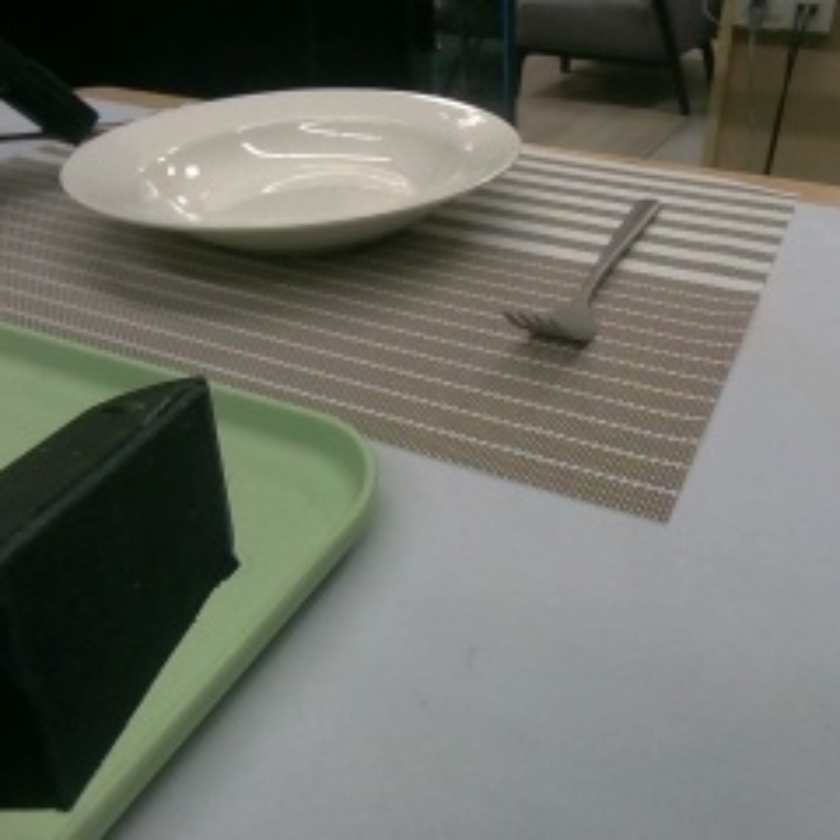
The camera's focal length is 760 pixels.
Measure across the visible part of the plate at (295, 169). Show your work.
Physical size ~ 19.9 cm
Edge pixels: (64, 169), (505, 169)
Size in the image = 505 - 64 = 441 px
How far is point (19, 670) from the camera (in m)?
0.058
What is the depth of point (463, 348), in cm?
28.6
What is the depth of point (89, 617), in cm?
6.5
